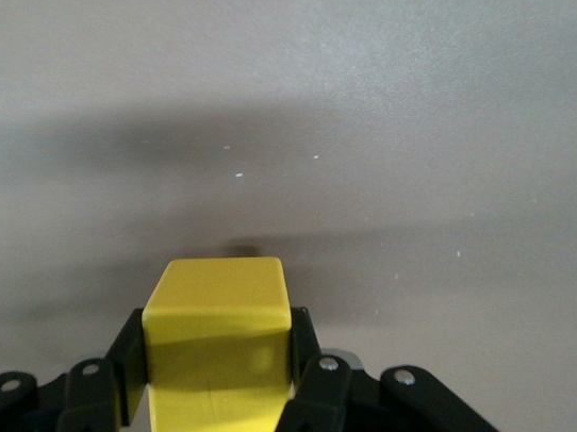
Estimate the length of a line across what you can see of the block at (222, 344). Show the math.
True span ≈ 4.7 cm
Edges: (146, 344), (289, 344)
Span in the image = 289 − 146 = 143 px
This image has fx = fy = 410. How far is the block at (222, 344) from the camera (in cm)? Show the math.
Depth = focal length × true span ÷ span in the image = 410 × 4.7 ÷ 143 = 13.5 cm
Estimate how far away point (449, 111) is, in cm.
18.9
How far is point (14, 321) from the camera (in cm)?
22.3
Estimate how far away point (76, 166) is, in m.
0.203
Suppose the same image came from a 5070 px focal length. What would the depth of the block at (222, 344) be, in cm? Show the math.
Depth = focal length × true span ÷ span in the image = 5070 × 4.7 ÷ 143 = 166.6 cm
